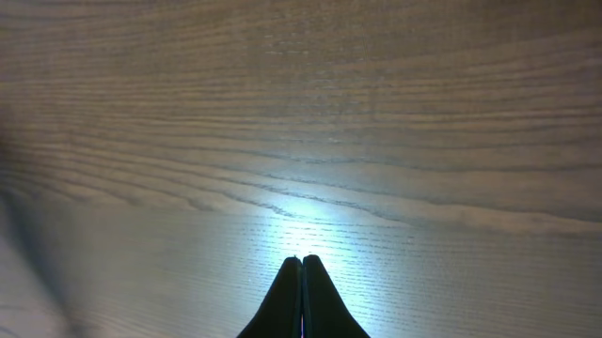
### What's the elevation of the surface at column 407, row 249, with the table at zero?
about 0 millimeters

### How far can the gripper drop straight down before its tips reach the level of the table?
about 158 millimeters

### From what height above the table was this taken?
about 237 millimeters

